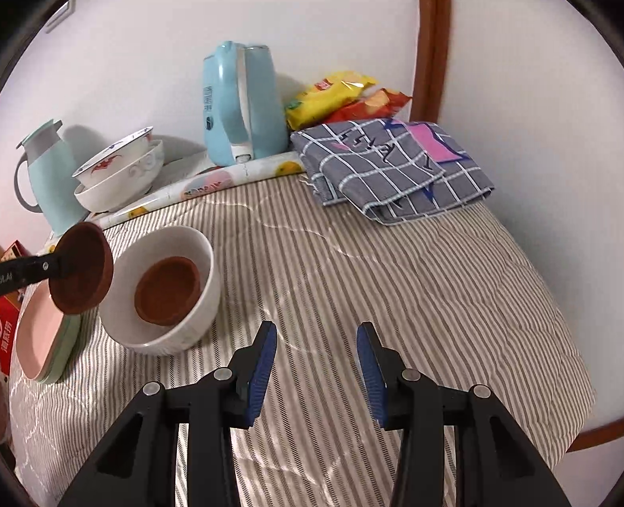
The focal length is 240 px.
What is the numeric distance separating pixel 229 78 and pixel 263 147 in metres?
0.14

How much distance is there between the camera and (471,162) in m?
0.31

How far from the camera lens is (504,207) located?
0.37 metres

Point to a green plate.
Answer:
(68, 345)

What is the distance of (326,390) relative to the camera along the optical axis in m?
0.17

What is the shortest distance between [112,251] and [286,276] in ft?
0.91

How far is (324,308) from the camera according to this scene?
0.22 metres

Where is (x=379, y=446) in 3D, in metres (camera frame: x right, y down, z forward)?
(0.051, 0.144, 0.135)

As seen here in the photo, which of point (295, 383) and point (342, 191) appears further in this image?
point (342, 191)

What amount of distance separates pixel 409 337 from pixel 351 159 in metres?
0.21

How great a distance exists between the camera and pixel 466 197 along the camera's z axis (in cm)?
29.2

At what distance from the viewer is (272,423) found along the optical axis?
151 millimetres

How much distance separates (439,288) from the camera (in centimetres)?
22.6

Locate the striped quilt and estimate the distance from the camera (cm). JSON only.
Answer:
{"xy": [391, 281], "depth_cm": 23.2}

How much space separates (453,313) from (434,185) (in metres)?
0.19

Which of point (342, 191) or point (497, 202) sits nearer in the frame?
point (342, 191)

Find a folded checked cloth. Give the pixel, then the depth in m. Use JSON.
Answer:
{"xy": [391, 166], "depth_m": 0.305}

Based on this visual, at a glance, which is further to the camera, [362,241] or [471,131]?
[471,131]

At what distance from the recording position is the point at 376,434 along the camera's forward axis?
14.2 cm

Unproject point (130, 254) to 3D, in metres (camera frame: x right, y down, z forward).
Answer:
(-0.181, -0.002, 0.194)
